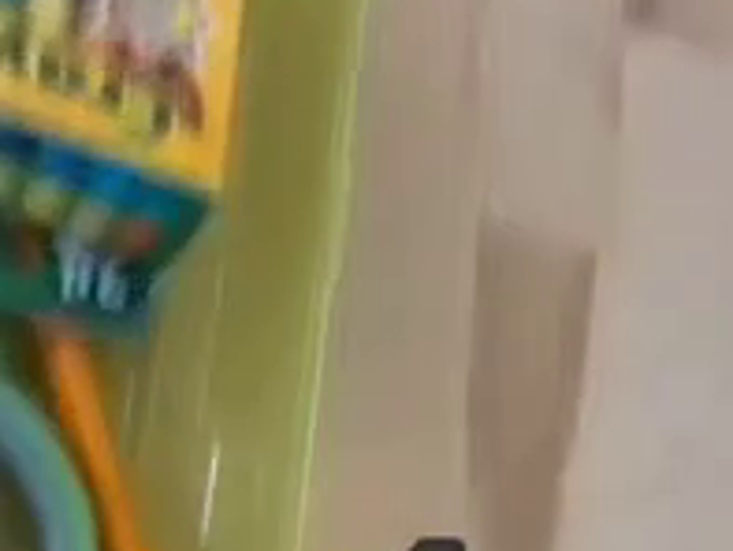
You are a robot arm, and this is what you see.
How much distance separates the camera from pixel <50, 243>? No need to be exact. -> about 220 mm
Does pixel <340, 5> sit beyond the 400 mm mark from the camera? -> no
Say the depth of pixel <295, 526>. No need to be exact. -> about 250 mm
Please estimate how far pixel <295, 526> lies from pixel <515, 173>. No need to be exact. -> about 106 mm
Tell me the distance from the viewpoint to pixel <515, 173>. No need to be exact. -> about 302 mm
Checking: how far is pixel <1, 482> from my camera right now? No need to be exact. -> about 224 mm
